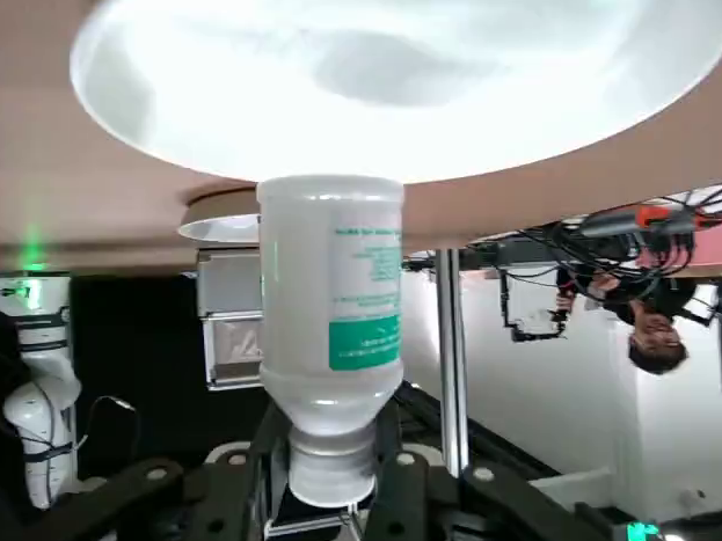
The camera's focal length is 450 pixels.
In this image, the depth of point (418, 130) is roughly 0.192 metres.
A straight line from point (182, 247) to point (79, 184) would be 0.445 metres long.
Along the camera's viewing axis, point (184, 39) is 0.122 metres out.
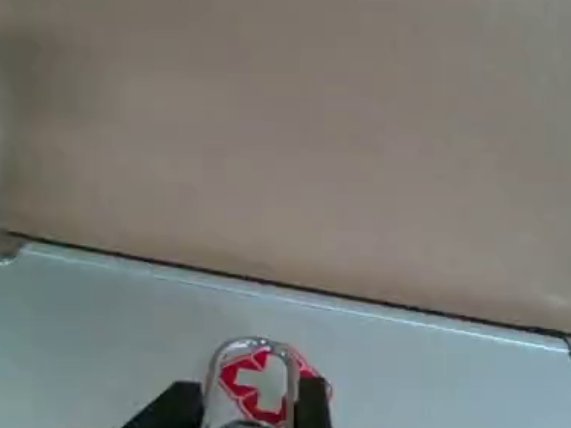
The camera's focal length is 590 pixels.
In this image, the depth of point (41, 395) is roughly 0.164 metres.
A straight line from point (507, 69) to point (283, 17) would be 0.069 metres long.
Along the camera's viewing axis, point (433, 92) is 0.184 metres out.
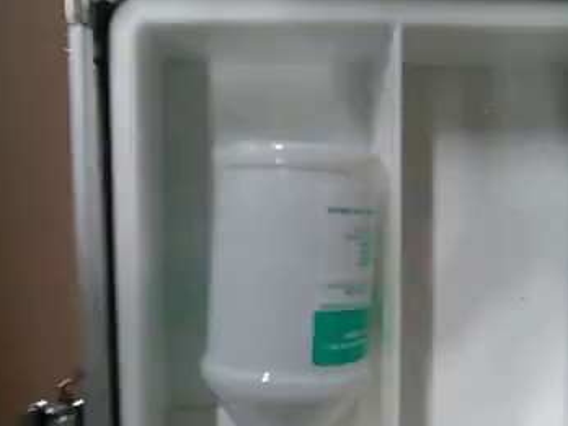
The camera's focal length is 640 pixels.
In this image, the depth of point (528, 75) is roughly 0.197 metres.
A straight line from point (469, 186) to point (335, 123) would be 0.047 metres long.
Along the camera's viewing axis, point (469, 186) is 0.197 metres out.
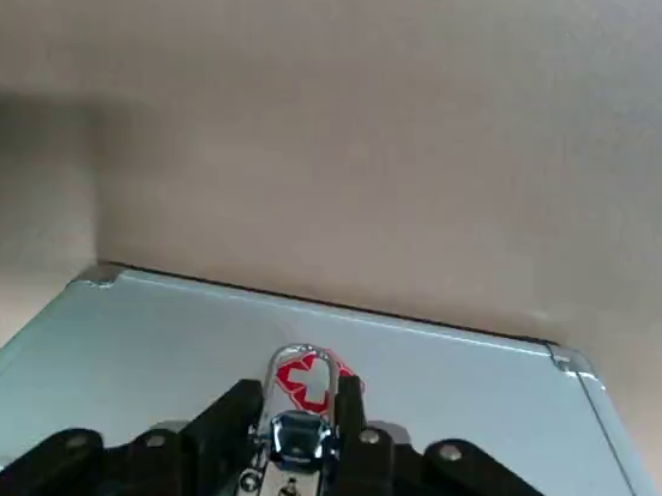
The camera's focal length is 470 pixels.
In this image, the depth of point (64, 158) is roughly 0.207 metres.
A straight line from point (561, 6) to point (585, 169) would be 0.060 metres long.
Along the camera's viewing axis, point (186, 32) is 0.174 metres out.
